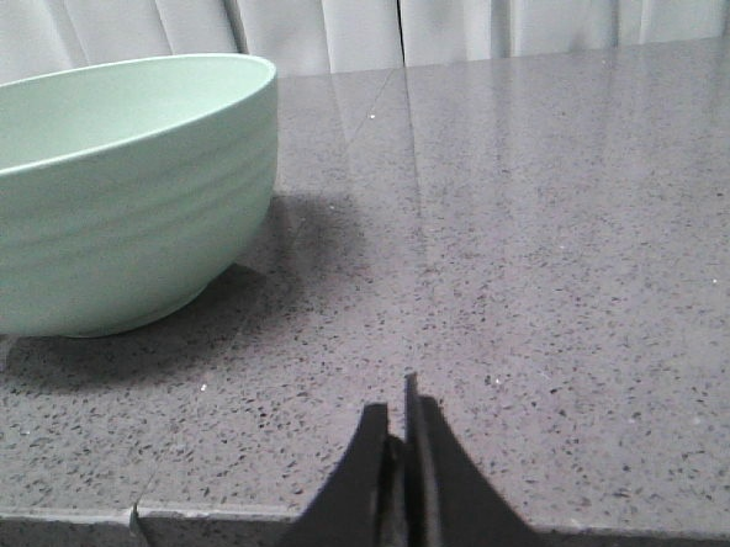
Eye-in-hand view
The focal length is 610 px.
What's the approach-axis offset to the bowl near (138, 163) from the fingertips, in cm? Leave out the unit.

10.8

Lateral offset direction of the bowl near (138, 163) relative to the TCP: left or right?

left

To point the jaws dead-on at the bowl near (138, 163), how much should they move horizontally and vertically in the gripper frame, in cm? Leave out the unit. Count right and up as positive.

(-8.9, 3.6)

